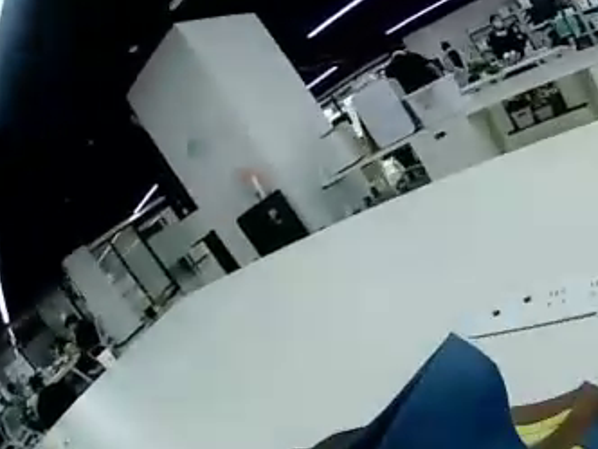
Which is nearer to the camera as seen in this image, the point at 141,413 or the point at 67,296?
the point at 141,413

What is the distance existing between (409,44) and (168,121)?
482.5 cm

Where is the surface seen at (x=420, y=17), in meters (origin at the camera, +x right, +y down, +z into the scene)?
(1.947, -3.588, 5.530)

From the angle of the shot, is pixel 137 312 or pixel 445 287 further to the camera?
pixel 137 312

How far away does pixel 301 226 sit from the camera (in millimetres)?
2639

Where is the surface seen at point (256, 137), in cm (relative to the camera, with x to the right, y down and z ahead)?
(-30.1, -61.8, 264.7)

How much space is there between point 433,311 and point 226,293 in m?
0.93

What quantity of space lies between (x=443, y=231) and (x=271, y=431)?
414 millimetres

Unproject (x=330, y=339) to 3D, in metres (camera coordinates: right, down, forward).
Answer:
(0.041, 0.152, 0.484)

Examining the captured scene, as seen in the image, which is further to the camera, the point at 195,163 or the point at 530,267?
the point at 195,163

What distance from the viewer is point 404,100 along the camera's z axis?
2134 millimetres

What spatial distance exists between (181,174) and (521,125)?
372.0 centimetres

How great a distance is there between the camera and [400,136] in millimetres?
2215

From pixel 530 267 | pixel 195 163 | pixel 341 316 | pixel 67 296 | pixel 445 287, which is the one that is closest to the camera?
pixel 530 267

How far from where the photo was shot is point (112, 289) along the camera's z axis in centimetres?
568.1

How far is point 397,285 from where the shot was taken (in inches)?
20.23

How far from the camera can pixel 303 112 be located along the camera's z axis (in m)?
3.08

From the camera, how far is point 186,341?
3.098ft

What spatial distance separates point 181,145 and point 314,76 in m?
3.47

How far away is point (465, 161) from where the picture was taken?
2.00 metres

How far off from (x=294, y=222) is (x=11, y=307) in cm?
521.0

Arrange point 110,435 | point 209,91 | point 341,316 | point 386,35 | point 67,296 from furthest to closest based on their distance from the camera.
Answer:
point 386,35
point 67,296
point 209,91
point 110,435
point 341,316

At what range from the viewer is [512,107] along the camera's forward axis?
384.0 centimetres
